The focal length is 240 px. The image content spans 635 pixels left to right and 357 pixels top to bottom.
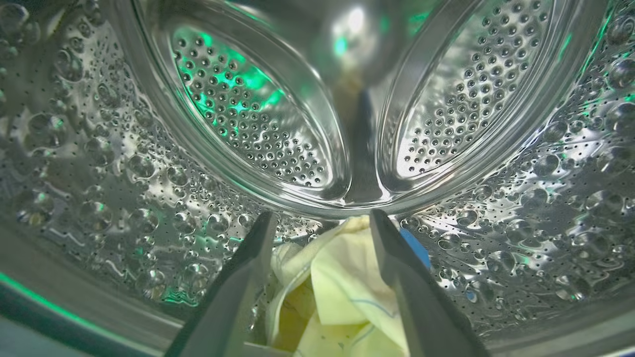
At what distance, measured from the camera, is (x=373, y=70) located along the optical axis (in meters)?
0.259

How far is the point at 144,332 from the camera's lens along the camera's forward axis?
0.499ft

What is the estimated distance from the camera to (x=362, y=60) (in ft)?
0.829

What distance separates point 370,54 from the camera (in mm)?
249

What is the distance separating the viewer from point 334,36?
0.789ft

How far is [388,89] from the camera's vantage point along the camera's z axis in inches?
10.62

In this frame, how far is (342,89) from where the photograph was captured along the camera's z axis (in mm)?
272

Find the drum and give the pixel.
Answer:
[124, 174]
